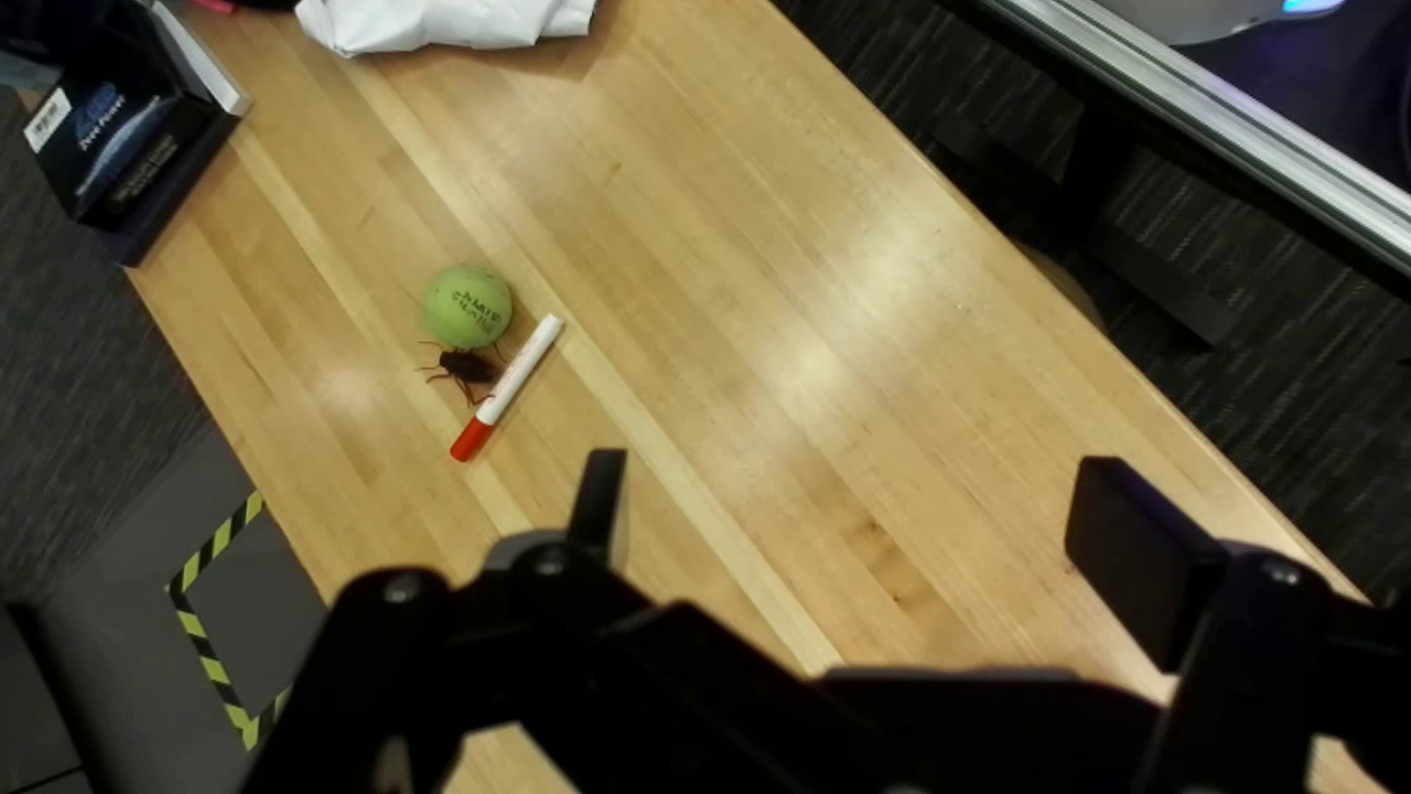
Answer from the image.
Q1. Would the green tennis ball be narrow enough for fingers opened to 110 millimeters?
A1. Yes.

Q2. Take the red cap at 472,437 as the reference point: in the frame, is the green tennis ball up or down from it?
A2. Up.

Q3. If the camera stays put, does the green tennis ball need to go right or left to end up horizontally centred?
A3. Right.

